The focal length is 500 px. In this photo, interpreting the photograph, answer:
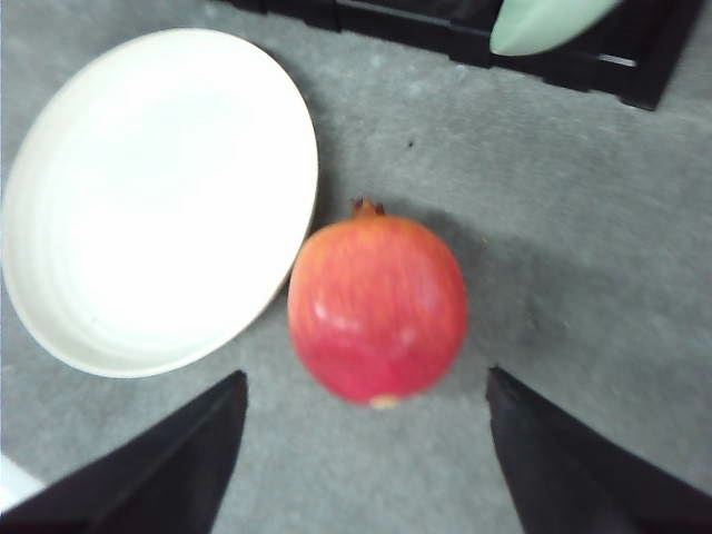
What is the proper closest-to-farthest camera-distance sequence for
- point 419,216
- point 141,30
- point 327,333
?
1. point 327,333
2. point 419,216
3. point 141,30

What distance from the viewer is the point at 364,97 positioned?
0.287 m

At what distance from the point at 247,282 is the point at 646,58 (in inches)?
8.55

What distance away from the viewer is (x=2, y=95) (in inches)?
14.39

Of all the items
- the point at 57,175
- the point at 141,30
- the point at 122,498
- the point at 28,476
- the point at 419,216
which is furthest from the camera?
the point at 141,30

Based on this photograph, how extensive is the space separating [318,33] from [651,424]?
271 millimetres

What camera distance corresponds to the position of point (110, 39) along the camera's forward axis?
350 mm

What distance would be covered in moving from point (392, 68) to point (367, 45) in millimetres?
23

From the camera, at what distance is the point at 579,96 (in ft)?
0.832

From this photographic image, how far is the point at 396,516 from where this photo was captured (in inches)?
9.22

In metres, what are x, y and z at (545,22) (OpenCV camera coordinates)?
(0.061, -0.082, 0.171)

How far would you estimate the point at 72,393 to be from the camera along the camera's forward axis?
0.296 m

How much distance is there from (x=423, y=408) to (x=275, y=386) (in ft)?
0.257

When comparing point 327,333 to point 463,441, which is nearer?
point 327,333

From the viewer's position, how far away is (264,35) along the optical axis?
317 mm

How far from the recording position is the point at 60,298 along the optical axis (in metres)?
0.301

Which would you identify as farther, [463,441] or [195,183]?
[195,183]

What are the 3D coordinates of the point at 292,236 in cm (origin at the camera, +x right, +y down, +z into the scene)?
(-3.8, -1.5, 26.2)

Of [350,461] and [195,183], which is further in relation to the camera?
[195,183]

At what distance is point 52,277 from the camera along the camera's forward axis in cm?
30.6

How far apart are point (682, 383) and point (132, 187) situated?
0.312m

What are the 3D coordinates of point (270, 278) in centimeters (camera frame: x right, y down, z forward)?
(-4.9, 0.7, 26.2)

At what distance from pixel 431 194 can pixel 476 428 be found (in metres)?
0.118
